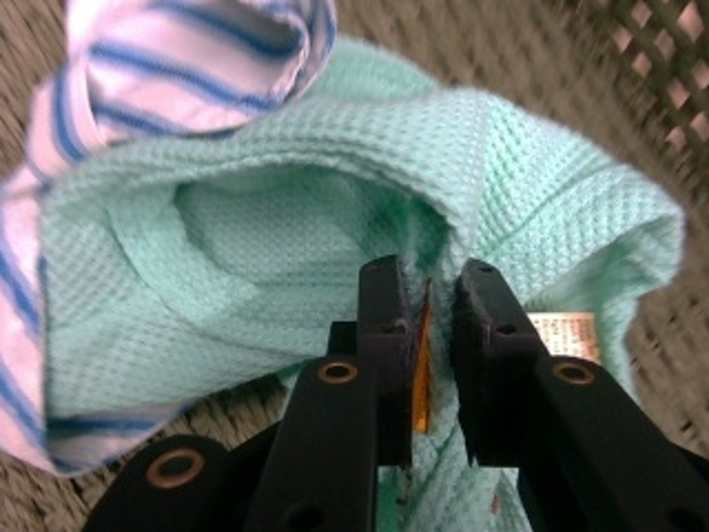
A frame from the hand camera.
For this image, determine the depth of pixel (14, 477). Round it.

13 centimeters.

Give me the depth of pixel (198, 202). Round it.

11 centimeters.

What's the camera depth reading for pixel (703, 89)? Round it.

12 centimeters.

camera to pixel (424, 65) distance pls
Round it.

15 centimeters.

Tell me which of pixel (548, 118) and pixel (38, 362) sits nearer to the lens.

Pixel (38, 362).

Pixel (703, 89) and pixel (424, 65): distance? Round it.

8 centimeters.

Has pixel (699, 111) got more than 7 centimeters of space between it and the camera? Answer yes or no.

Yes.

